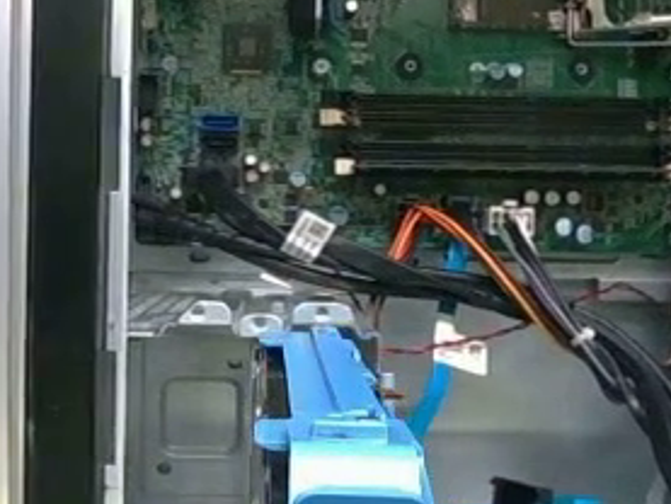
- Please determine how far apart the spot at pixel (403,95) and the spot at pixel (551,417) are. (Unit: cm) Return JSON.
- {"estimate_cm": 15.9}
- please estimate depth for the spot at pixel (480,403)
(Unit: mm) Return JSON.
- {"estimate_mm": 439}
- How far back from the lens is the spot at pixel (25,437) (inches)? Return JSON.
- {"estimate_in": 10.2}
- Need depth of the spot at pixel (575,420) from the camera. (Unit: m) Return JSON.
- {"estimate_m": 0.442}
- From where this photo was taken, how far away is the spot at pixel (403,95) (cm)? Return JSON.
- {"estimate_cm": 41.1}
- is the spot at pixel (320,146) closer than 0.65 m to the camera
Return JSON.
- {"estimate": true}
